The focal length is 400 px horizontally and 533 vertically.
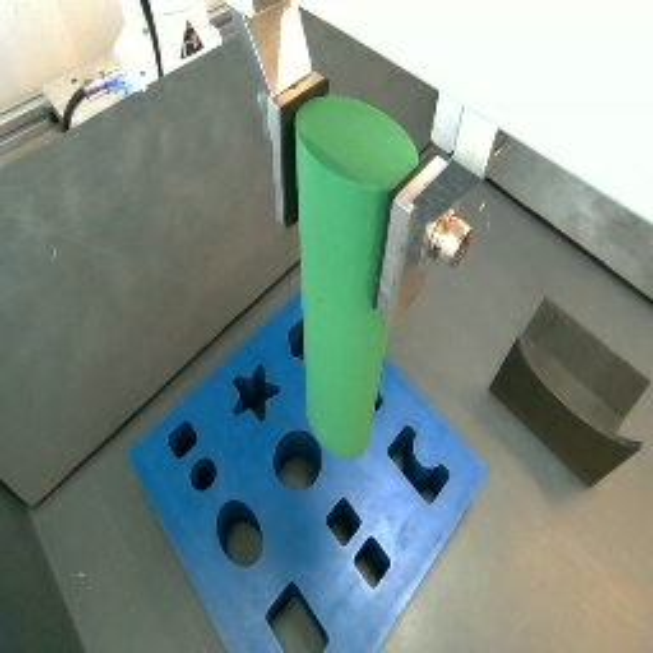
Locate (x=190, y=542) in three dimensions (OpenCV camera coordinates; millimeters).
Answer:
(-105, 130, 323)

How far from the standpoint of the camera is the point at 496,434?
1.394 ft

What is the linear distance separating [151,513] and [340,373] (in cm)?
29.1

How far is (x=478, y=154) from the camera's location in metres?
0.10

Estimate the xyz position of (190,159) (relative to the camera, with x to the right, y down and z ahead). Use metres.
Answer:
(-0.141, -0.139, 0.435)

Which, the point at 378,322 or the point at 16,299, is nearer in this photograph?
the point at 378,322

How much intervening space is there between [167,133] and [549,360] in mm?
467

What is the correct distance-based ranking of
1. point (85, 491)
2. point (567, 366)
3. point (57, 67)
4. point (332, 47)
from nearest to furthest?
point (85, 491) → point (567, 366) → point (332, 47) → point (57, 67)

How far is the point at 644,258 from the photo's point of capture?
50.0cm

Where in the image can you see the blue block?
(228, 480)

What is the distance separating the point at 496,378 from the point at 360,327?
1.087ft

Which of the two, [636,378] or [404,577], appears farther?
[636,378]

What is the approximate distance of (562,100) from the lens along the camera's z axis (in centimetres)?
6.6

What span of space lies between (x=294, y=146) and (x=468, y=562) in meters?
0.34

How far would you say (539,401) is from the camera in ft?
1.32

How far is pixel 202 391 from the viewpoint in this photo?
0.38 m

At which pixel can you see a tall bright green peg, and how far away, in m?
(340, 307), 0.150 m

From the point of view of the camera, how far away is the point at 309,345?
7.09 inches

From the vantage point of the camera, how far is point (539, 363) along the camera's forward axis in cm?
46.0
